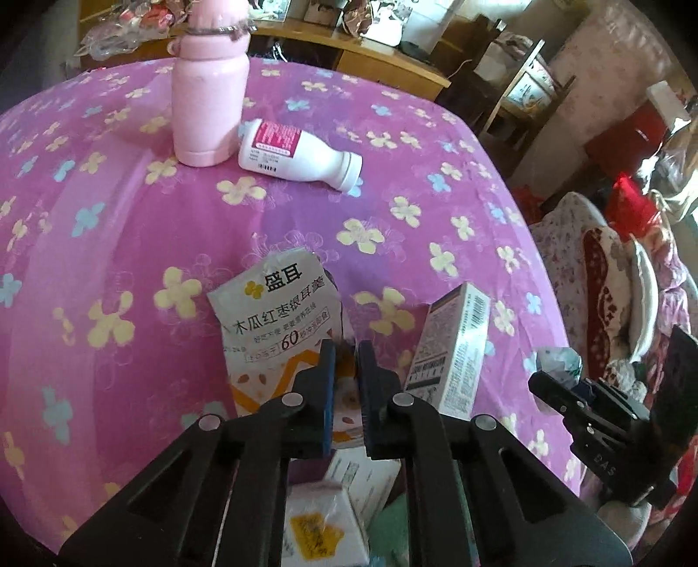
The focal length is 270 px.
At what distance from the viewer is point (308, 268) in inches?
6.11

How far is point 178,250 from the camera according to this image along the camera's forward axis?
17.4cm

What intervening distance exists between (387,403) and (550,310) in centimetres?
36.7

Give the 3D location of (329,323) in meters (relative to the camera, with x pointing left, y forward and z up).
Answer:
(0.008, 0.138, -0.020)

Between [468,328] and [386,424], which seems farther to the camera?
[468,328]

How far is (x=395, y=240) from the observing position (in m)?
0.250

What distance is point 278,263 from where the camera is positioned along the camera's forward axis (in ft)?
0.529

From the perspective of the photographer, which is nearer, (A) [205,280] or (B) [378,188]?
(A) [205,280]

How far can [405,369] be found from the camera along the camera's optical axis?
19.5 cm

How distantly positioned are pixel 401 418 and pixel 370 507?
0.109m

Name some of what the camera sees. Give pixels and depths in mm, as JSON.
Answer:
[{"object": "white bottle", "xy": [297, 153], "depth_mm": 204}, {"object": "purple flowered worktop", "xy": [131, 227], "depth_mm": 166}, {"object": "white carton", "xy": [454, 349], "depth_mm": 156}, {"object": "white snack pouch", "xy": [279, 323], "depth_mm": 150}, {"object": "pink flask", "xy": [210, 87], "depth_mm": 145}]

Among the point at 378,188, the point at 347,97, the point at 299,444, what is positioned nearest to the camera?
the point at 299,444

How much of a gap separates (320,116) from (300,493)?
0.399 metres

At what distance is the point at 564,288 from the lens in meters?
0.692

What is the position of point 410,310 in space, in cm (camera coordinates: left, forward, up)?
(-5.4, 22.0, -2.1)

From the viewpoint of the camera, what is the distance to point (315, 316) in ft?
0.472

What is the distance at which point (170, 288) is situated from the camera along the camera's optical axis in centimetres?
16.1

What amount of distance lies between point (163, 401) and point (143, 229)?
0.135m
